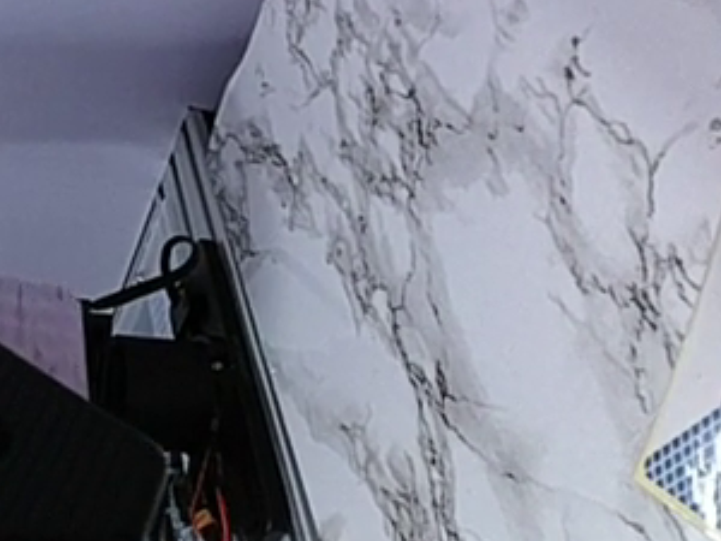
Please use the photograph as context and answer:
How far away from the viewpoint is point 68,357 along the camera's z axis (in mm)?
94

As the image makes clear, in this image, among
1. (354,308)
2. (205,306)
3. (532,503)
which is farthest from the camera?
(205,306)

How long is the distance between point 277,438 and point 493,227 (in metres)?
0.172

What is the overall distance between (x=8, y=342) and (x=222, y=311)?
364 millimetres

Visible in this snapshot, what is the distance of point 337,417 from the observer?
349 mm

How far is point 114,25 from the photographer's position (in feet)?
1.672

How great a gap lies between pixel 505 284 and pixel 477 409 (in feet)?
0.138

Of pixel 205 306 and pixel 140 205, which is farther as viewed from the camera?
pixel 140 205

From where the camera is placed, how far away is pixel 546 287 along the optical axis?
9.86 inches

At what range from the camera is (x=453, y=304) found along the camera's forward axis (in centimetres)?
29.1

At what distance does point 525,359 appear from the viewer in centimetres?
25.4

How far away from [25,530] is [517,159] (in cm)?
22.5

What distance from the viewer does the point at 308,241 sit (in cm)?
39.0

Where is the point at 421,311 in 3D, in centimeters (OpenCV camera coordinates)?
(2.3, 1.5, 30.6)

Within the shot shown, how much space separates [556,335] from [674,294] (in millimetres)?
46

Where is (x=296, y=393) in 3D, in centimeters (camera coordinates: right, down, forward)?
(-2.9, 5.7, 38.3)

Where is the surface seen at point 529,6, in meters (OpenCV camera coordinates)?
(0.059, -0.087, 0.267)

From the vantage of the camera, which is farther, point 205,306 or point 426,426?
point 205,306

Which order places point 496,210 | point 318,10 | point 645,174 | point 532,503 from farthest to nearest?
point 318,10 → point 496,210 → point 532,503 → point 645,174

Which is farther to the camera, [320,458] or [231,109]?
[231,109]

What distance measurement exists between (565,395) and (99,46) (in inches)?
16.15

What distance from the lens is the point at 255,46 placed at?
1.558 feet

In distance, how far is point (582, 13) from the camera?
0.244 m
